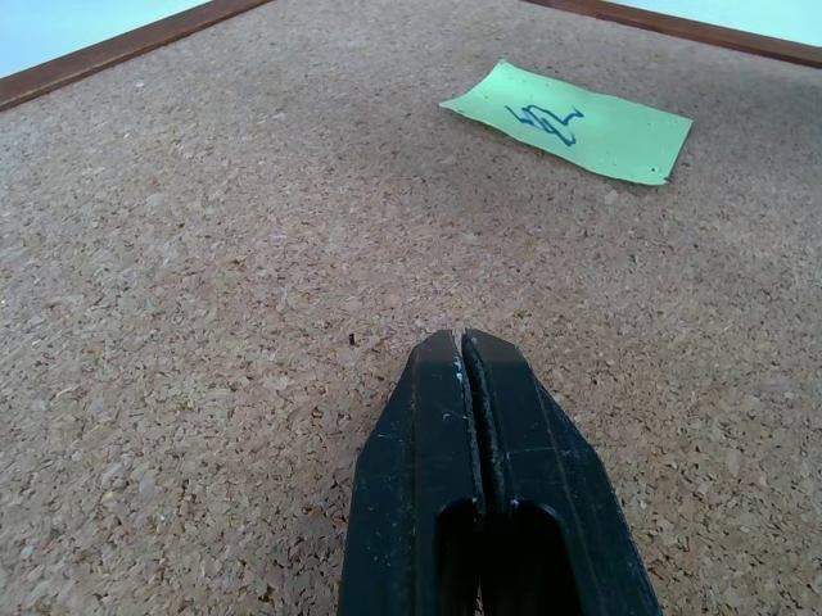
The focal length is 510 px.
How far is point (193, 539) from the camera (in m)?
0.083
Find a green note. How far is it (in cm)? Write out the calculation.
Location: (618, 137)
Edge pixels: (469, 91), (676, 156)
Size in the image = √((676 - 469)² + (156 - 91)²) = 217 px
Physical size ≈ 7.5 cm
Distance from the camera = focal length × physical size / size in the image = 510 × 7.5 / 217 = 17.6 cm
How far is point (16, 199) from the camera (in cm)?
13.9
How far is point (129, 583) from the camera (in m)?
0.078
